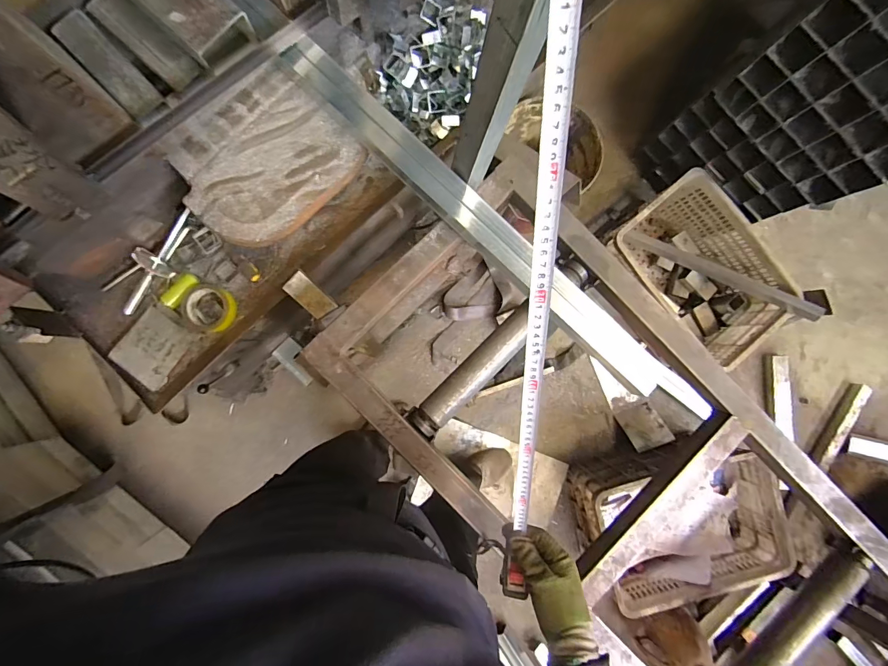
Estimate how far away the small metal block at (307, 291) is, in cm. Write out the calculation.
Edges: (290, 278), (329, 314)
Physical span ≈ 11.1 cm
Span in the image = sqrt((329 - 290)^2 + (314 - 278)^2) = 53 px
Focal length ≈ 400 px
Depth = focal length * physical span / span in the image = 400 * 11.1 / 53 = 83.8 cm
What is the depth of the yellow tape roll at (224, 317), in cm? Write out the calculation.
Edges: (181, 308), (237, 308)
Physical span ≈ 12.2 cm
Span in the image = 237 - 181 = 56 px
Depth = focal length * physical span / span in the image = 400 * 12.2 / 56 = 87.1 cm
